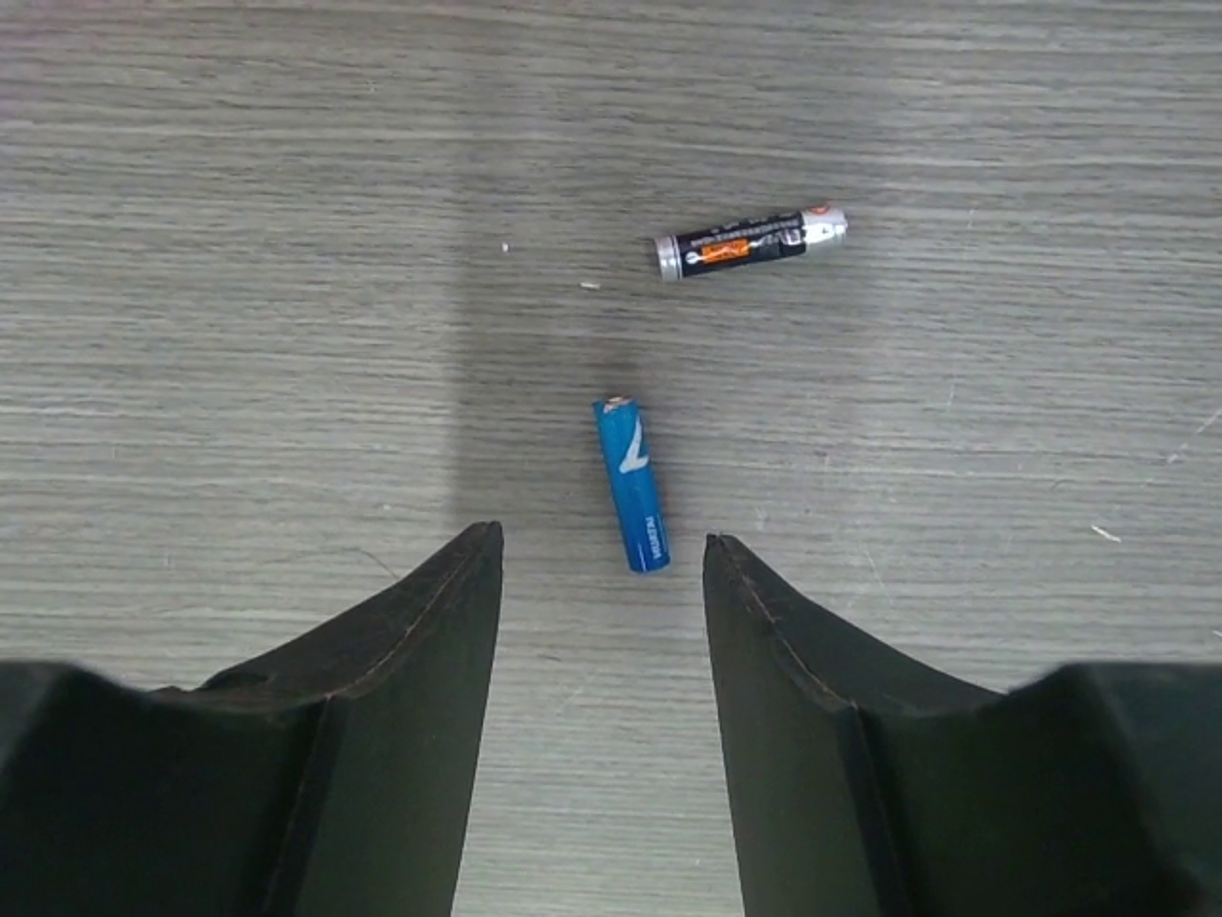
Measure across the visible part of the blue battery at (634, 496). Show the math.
True size ~ 4.3 cm
Opposite edges: (613, 397), (651, 571)
Apparent size = sqrt((651 - 613)**2 + (571 - 397)**2) = 178 px
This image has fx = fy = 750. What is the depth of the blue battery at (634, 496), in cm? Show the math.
Distance = focal length * true size / apparent size = 750 * 4.3 / 178 = 18.1 cm
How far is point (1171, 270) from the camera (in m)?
0.17
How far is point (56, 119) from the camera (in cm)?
17.0
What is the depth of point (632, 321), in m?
0.18
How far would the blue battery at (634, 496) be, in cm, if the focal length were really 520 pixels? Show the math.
Distance = focal length * true size / apparent size = 520 * 4.3 / 178 = 12.6 cm
